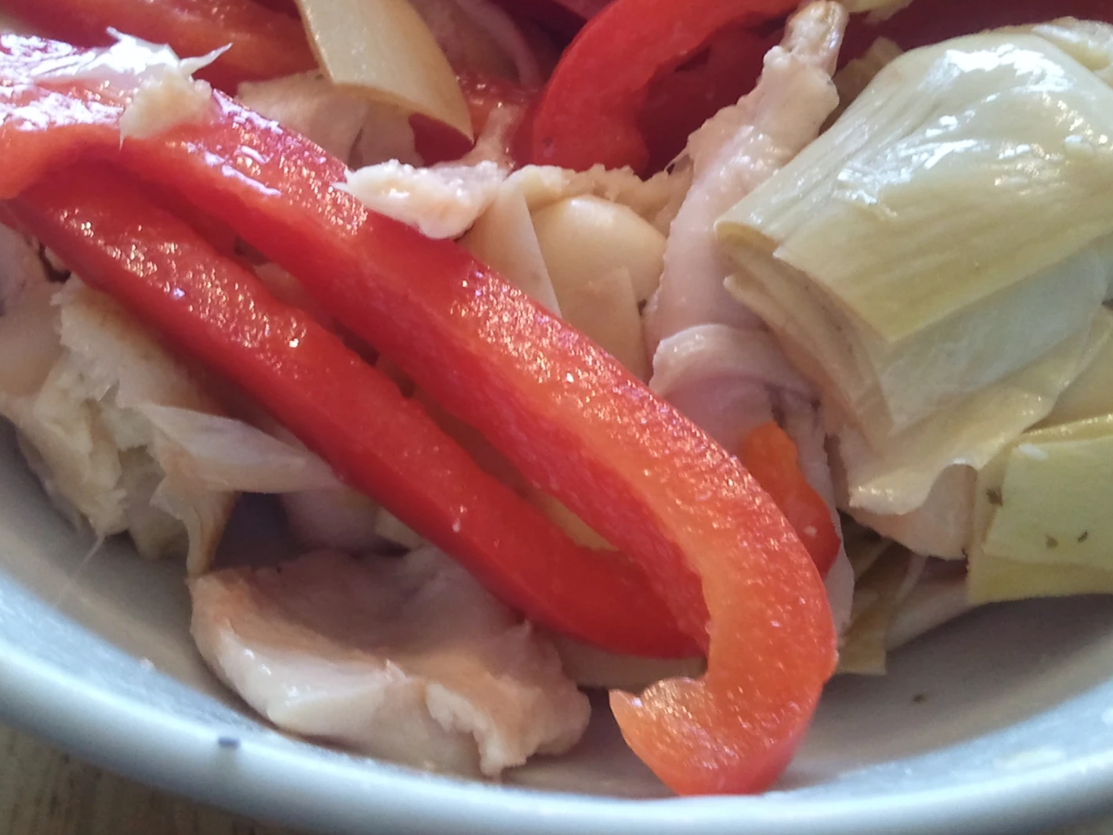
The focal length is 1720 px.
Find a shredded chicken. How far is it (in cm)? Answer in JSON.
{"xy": [696, 266], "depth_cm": 15.8}
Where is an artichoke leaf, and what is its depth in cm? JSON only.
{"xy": [351, 2], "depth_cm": 17.8}
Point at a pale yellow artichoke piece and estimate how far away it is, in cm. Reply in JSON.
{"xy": [1107, 493], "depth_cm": 14.6}
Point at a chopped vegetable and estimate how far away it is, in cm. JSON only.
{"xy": [435, 344], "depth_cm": 15.0}
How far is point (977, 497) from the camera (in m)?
0.149
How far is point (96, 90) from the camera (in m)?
0.158
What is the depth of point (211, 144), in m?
0.155
